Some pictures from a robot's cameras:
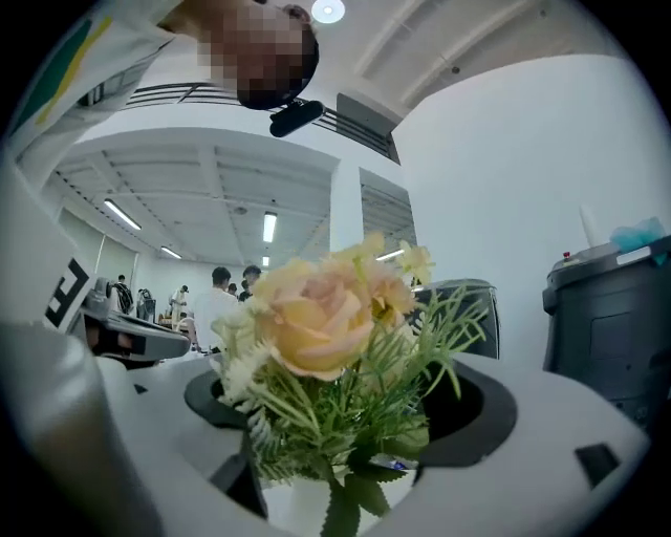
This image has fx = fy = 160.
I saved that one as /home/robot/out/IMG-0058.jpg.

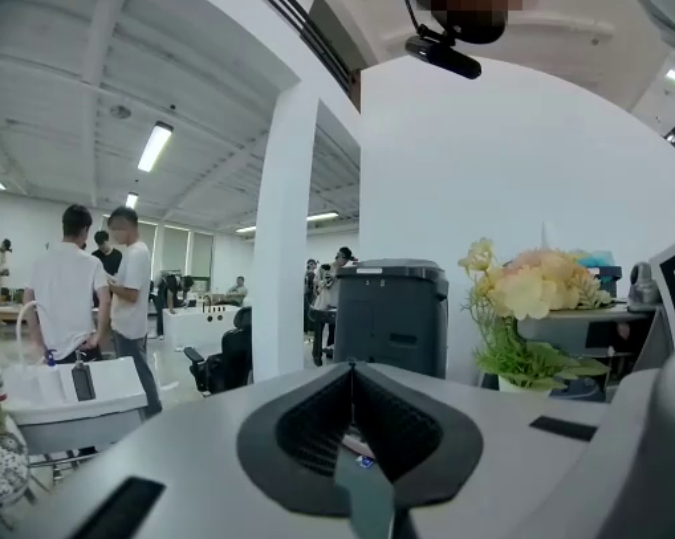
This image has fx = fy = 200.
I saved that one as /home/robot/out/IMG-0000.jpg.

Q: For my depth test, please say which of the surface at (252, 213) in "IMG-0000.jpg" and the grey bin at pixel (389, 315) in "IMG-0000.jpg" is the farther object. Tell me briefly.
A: The surface at (252, 213) in "IMG-0000.jpg" is more distant.
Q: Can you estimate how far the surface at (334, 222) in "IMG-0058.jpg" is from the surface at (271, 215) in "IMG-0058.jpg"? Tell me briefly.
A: Looks like 4.6 feet.
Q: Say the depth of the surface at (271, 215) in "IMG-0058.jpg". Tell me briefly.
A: It's roughly 7.5 feet from the lens.
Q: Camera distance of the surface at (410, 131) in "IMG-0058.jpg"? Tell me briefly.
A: Depth: 5.8 feet.
